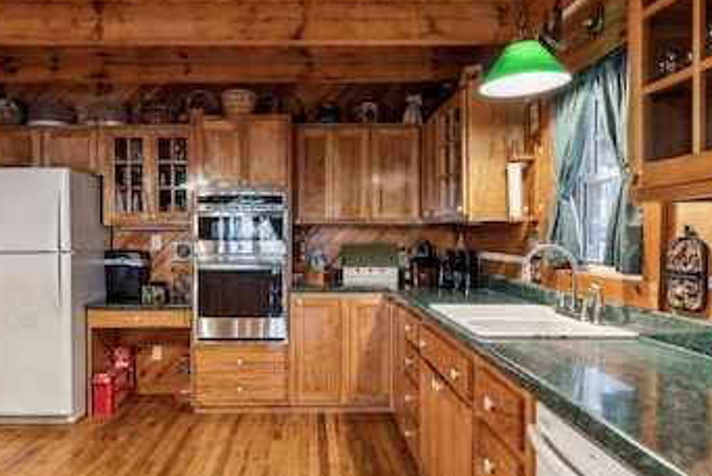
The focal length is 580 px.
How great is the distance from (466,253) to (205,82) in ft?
7.39

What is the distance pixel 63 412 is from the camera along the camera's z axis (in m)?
3.66

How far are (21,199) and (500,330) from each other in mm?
3109

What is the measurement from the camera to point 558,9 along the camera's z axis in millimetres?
2996

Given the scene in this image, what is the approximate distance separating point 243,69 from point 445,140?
1.49 meters

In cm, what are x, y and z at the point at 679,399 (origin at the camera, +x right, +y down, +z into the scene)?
(69, 35, 131)

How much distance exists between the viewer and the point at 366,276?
4.37 metres

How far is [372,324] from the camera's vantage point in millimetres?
4079

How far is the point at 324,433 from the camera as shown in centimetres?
366

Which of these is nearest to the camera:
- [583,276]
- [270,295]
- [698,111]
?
[698,111]

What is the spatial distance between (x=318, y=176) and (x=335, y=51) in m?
0.91

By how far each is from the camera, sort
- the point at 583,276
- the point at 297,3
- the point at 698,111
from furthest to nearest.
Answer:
the point at 297,3 → the point at 583,276 → the point at 698,111

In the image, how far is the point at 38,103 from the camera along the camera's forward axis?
4235 millimetres

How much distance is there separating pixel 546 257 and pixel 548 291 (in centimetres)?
22

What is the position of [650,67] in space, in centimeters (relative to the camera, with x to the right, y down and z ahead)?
(81, -47, 171)

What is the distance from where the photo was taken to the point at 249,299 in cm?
398

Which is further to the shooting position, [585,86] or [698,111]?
[585,86]

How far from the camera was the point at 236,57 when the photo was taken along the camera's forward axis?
404cm

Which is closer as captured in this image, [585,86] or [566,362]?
[566,362]

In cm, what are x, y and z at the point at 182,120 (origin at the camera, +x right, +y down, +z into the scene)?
(-137, -92, 444)

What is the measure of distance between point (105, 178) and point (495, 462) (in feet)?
11.7

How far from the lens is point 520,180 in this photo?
3346 mm

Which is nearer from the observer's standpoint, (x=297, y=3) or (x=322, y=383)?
(x=297, y=3)
